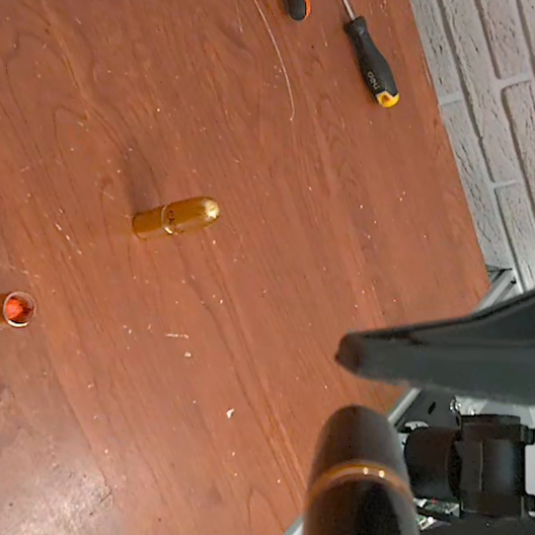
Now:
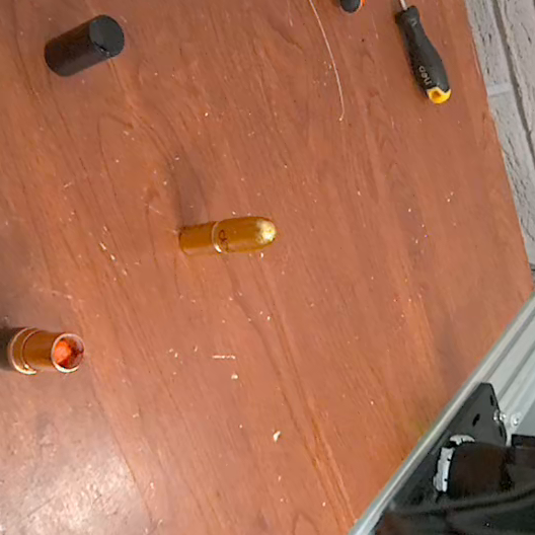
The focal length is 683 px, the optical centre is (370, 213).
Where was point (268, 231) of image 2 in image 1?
[212, 210]
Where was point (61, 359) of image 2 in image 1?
[13, 315]
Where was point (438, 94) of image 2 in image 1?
[386, 98]
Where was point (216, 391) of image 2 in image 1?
[169, 367]
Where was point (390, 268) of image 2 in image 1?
[342, 260]
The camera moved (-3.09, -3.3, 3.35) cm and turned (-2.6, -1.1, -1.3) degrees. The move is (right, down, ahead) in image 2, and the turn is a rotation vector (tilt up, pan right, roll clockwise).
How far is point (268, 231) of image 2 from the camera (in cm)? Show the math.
In image 1: (212, 210)
Lens distortion: small
Corrected for the turn = (212, 210) rotated by (2.6, 1.1, 1.3) degrees = (226, 176)
Shift in y = 176 − 231 = -55 px
Pixels from centre = 176 − 213 = -37 px
Depth = (focal length × move down − pixels from centre × move ahead) ÷ shift = (683 × (-3.3) − (-37) × 3.35) ÷ (-55) = (-2253.9 − (-123.95)) ÷ (-55) = -2129.95 ÷ (-55) = 38.7 cm
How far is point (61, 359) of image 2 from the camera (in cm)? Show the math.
In image 1: (13, 315)
Lens distortion: small, but non-square pixels can throw off triangulation
Estimated depth ≈ 30.4 cm
